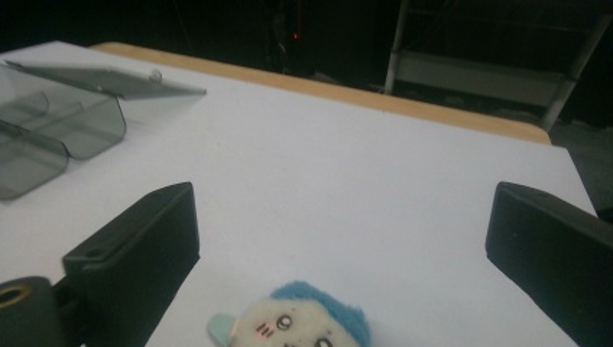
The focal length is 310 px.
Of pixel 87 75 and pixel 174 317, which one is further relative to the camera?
pixel 87 75

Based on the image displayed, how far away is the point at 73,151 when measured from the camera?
276 mm

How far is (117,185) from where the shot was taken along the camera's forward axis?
10.43 inches

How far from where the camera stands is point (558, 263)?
0.07 meters

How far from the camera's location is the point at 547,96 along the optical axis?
1500mm

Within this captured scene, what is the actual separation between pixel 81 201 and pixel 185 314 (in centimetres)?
14.2

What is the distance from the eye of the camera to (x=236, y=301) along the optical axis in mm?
188

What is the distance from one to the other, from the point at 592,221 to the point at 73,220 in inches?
11.40

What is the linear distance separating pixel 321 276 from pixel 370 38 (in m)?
1.83

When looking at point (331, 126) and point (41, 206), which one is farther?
point (331, 126)

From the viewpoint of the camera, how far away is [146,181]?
0.889 ft

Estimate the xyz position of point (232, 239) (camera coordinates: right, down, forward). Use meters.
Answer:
(-0.053, 0.046, 0.225)

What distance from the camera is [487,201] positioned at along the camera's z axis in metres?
0.27

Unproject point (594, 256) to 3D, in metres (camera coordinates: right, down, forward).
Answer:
(0.060, 0.017, 0.064)

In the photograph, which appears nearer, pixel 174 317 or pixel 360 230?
pixel 174 317

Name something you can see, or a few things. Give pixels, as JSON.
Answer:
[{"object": "plush toy", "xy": [297, 324]}]

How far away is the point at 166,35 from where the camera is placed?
1.45m

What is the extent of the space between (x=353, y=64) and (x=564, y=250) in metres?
2.04
